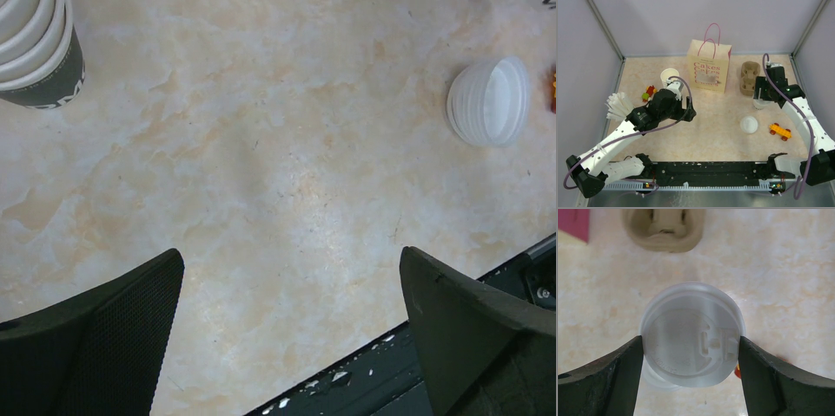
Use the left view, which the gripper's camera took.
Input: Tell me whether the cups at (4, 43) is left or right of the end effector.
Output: Left
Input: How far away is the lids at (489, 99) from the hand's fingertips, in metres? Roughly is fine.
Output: Around 0.35m
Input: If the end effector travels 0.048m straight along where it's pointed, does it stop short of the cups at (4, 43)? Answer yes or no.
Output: Yes
